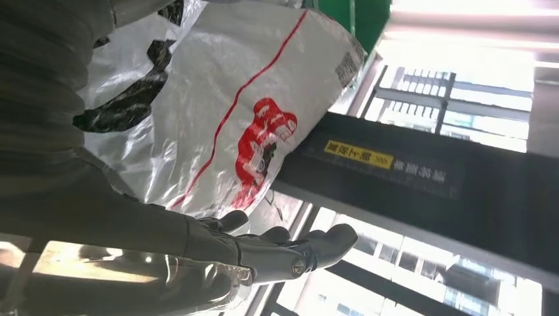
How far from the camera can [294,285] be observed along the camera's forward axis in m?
2.640
